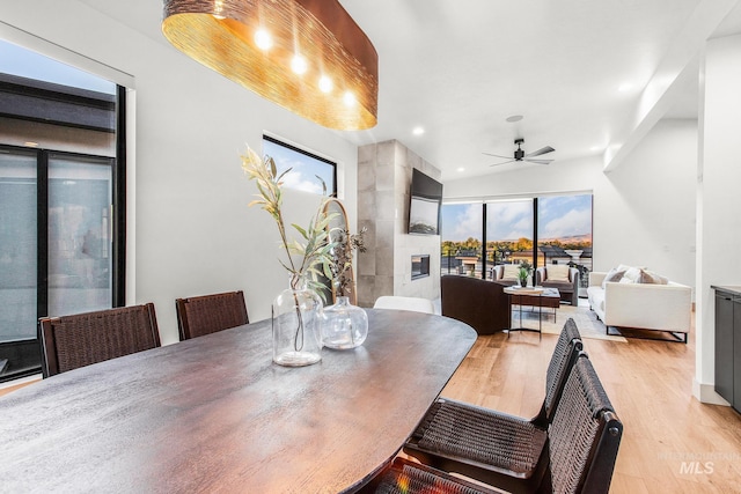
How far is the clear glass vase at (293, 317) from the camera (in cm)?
126.7
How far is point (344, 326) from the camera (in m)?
1.44
